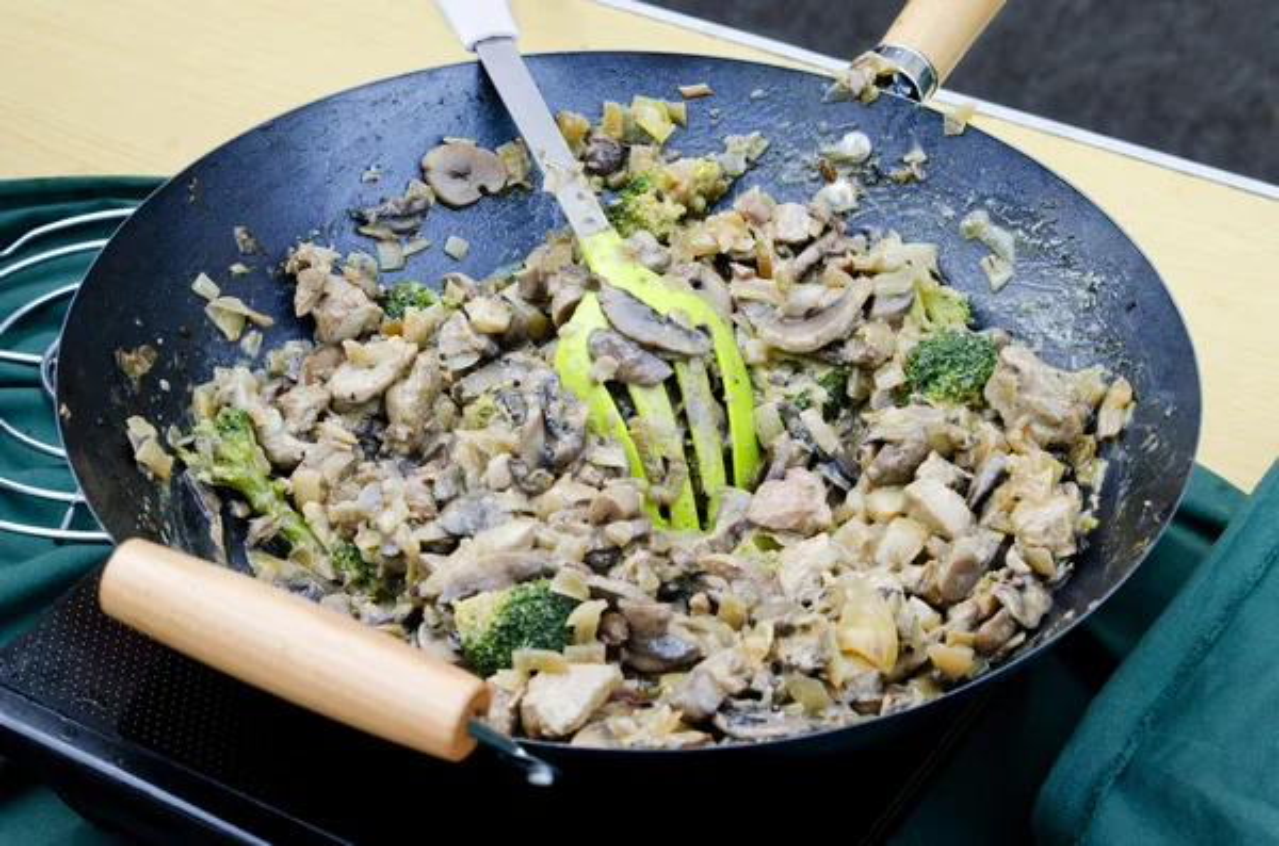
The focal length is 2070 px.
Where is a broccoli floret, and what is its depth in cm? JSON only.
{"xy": [244, 474], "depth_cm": 67.5}
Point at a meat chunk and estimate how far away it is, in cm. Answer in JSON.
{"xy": [1037, 397], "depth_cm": 67.2}
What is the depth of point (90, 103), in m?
0.872
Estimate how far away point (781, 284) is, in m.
0.729
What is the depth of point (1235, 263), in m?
0.786
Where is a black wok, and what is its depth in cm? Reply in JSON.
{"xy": [408, 114], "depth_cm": 74.6}
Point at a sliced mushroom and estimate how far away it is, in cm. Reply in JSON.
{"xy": [817, 322], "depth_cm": 71.6}
